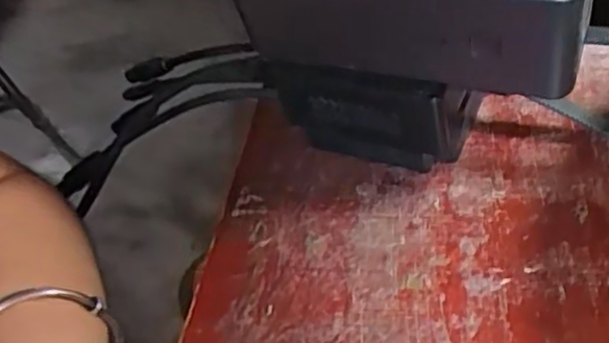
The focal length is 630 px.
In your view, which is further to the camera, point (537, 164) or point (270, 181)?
point (270, 181)

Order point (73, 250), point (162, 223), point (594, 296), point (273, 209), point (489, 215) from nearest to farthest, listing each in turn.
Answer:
point (594, 296)
point (489, 215)
point (273, 209)
point (73, 250)
point (162, 223)

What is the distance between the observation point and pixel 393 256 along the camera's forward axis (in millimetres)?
253

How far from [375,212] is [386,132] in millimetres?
34

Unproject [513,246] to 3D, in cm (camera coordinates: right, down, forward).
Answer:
(8.3, 3.0, 24.0)

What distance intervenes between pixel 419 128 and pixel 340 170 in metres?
0.05

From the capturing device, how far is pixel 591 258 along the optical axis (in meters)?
0.23

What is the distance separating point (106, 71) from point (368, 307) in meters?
1.86

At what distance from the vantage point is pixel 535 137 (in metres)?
0.27

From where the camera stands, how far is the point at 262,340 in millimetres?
247

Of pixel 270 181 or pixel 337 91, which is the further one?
pixel 270 181

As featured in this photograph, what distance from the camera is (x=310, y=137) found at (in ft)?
0.98

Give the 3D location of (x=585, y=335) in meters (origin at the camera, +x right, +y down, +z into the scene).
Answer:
(0.100, 0.059, 0.212)

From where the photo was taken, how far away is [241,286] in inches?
10.44

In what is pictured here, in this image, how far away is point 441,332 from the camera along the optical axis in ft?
0.75

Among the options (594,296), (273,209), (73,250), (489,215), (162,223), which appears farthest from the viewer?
(162,223)

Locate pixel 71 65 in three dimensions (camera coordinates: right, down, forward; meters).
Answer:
(-0.648, -0.309, 2.048)

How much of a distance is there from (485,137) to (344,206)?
2.78 inches

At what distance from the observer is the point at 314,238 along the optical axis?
0.27m

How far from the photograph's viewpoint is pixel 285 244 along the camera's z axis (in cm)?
27.1

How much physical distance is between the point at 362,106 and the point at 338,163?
42 millimetres

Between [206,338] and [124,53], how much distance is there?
1824 mm
